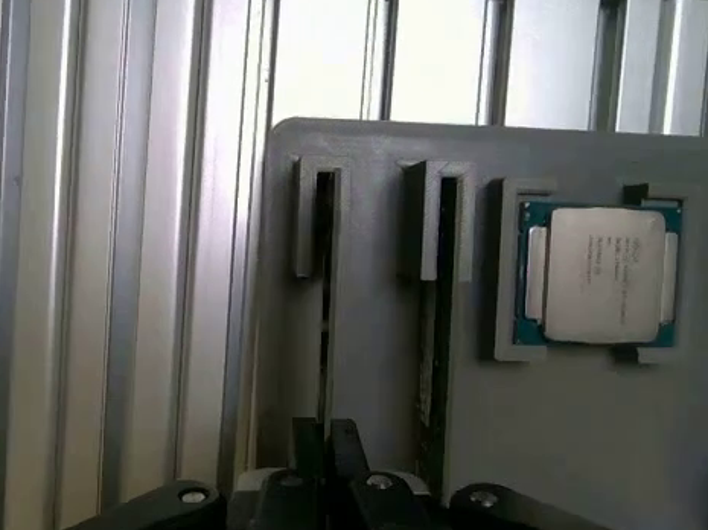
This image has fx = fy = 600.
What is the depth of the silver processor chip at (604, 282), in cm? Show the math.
Real size ≈ 4.2 cm
Endpoints: (602, 343), (607, 208)
Size in the image = √((607 - 602)² + (343 - 208)²) = 135 px
Distance = focal length · real size / size in the image = 600 · 4.2 / 135 = 18.7 cm
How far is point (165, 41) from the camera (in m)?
0.196
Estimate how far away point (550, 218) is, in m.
0.182
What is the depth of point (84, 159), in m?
0.196
